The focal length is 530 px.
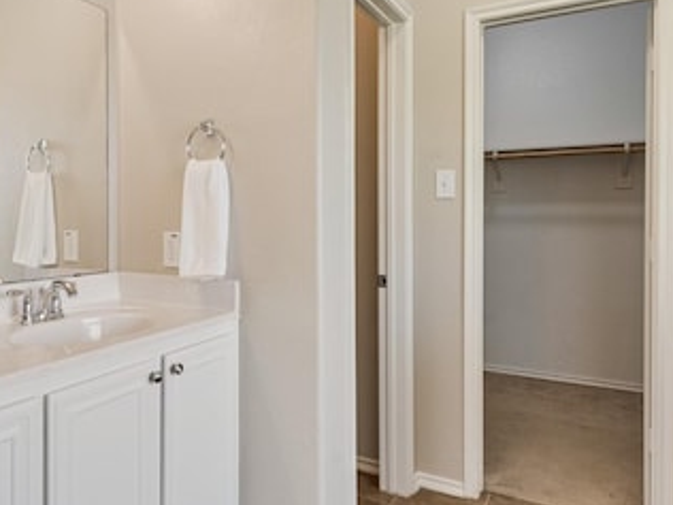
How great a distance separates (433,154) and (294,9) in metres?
1.06

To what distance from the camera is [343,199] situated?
1.67 meters

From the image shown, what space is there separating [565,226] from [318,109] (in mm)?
2852

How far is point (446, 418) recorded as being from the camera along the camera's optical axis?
243cm

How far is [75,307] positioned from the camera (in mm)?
1634

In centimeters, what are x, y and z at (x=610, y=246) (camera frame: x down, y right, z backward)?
(-6, 172, -379)

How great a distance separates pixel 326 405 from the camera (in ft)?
5.26

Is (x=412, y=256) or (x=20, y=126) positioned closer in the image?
(x=20, y=126)

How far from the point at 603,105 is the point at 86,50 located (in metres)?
3.17

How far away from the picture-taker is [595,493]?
2.52 meters

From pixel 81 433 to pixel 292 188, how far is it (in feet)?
2.72

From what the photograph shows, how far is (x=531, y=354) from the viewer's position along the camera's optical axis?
13.3 ft

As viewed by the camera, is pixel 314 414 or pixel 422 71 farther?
pixel 422 71

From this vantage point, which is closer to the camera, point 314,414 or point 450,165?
point 314,414

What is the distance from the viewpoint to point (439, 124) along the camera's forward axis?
2.33 meters

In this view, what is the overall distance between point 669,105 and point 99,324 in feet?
6.78

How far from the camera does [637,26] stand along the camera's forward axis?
11.6 ft

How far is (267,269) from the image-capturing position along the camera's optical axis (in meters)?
1.58

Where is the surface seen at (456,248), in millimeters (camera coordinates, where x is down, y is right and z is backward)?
(-28, 479, -2359)

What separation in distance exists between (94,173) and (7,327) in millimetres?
612

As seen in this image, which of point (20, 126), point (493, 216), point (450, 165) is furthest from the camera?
point (493, 216)

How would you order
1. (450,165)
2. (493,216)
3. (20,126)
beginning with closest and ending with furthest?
(20,126)
(450,165)
(493,216)

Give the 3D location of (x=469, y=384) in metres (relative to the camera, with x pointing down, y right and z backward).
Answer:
(0.54, 0.52, -2.38)
